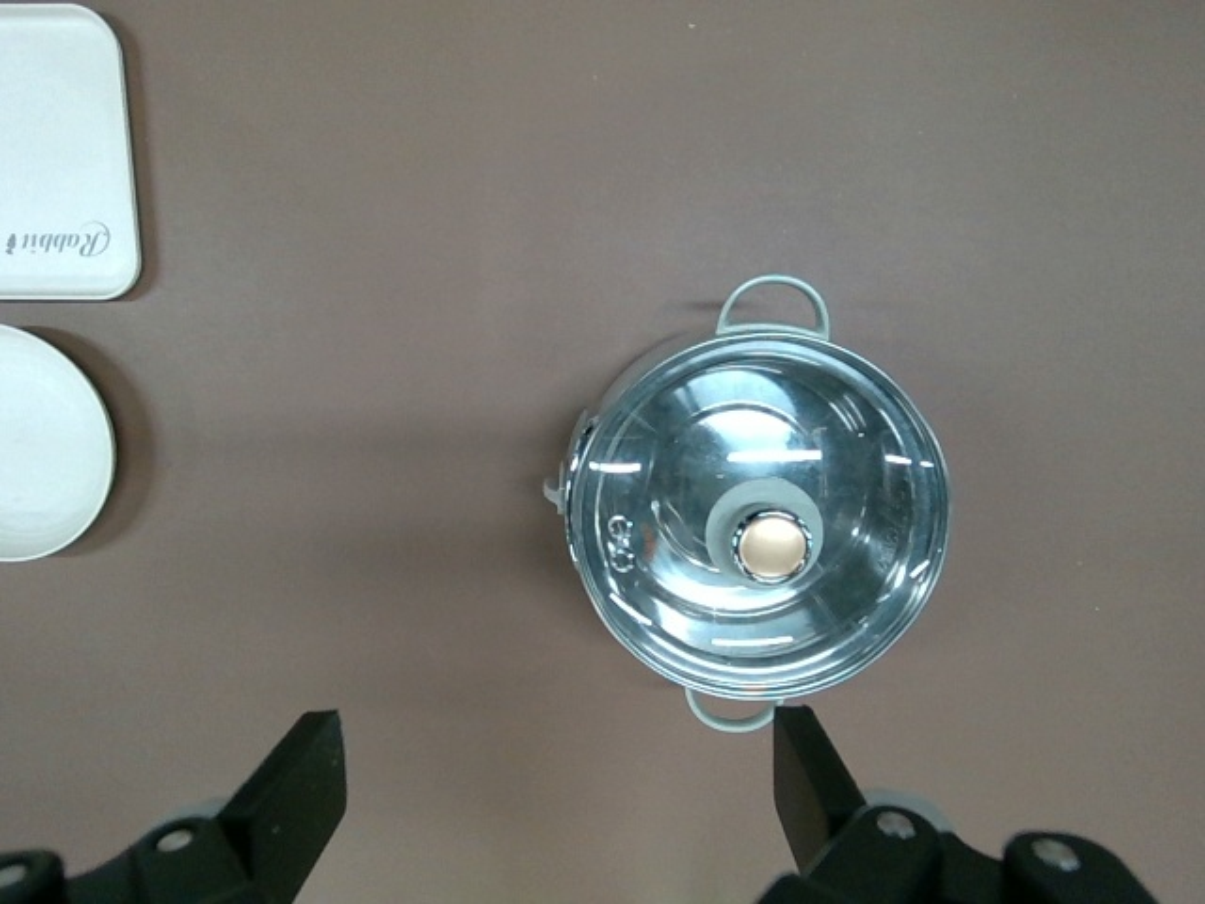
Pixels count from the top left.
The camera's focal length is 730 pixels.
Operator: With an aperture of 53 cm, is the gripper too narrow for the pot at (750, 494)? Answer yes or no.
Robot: no
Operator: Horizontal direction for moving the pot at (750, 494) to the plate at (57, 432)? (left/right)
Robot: left
